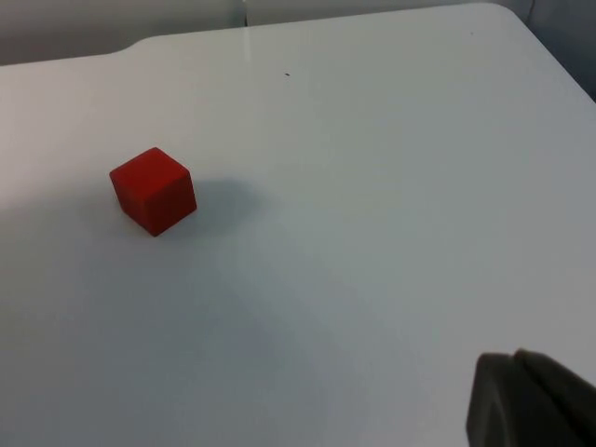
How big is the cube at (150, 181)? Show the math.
Actual span ≈ 6.7 cm
Endpoints: (136, 156), (174, 223)
Apparent span = √((174 − 136)² + (223 − 156)²) = 77 px
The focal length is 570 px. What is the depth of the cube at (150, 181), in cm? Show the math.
Distance from the camera = focal length × actual span ÷ apparent span = 570 × 6.7 ÷ 77 = 49.6 cm
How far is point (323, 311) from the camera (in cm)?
45.5
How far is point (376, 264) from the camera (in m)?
0.49
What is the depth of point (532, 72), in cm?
67.2
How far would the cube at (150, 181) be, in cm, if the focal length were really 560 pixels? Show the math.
Distance from the camera = focal length × actual span ÷ apparent span = 560 × 6.7 ÷ 77 = 48.7 cm
